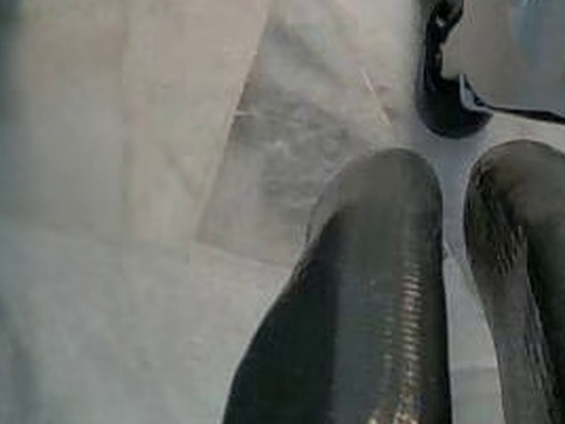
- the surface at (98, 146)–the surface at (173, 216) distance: 3.1 inches
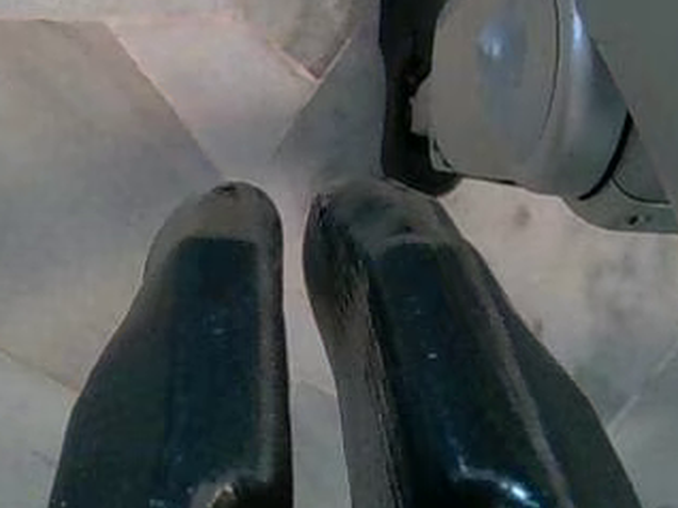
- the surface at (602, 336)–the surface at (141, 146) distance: 14.4 inches
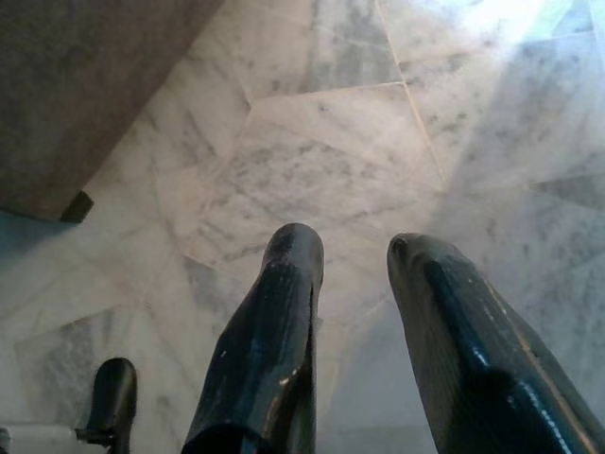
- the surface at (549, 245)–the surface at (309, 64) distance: 24.3 inches
